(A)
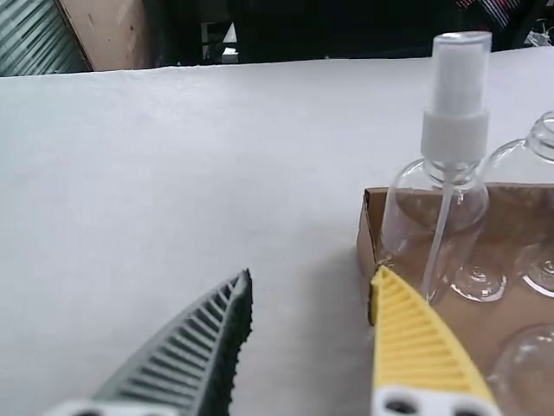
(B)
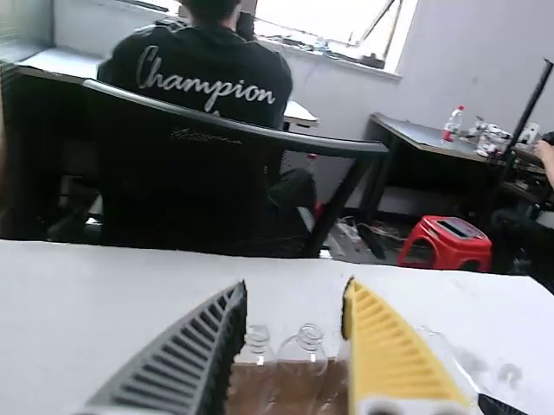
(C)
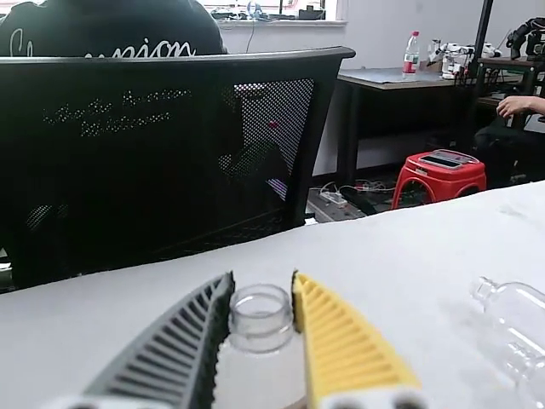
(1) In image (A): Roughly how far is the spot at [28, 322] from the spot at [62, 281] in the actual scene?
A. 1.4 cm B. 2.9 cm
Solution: B. 2.9 cm
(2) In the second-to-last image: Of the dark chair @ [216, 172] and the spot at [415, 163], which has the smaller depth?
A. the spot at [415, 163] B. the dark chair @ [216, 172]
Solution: B. the dark chair @ [216, 172]
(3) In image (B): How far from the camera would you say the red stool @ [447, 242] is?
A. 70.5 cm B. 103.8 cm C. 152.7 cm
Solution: C. 152.7 cm
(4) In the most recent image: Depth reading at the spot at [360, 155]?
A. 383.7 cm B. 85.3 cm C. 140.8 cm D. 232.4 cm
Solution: D. 232.4 cm
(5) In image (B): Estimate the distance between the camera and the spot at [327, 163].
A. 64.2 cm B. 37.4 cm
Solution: A. 64.2 cm
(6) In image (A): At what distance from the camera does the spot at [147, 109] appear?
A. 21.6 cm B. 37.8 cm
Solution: B. 37.8 cm
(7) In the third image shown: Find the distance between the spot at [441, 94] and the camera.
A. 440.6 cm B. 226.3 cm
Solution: B. 226.3 cm
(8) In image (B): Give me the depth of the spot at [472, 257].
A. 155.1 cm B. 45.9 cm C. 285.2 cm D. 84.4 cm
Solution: A. 155.1 cm
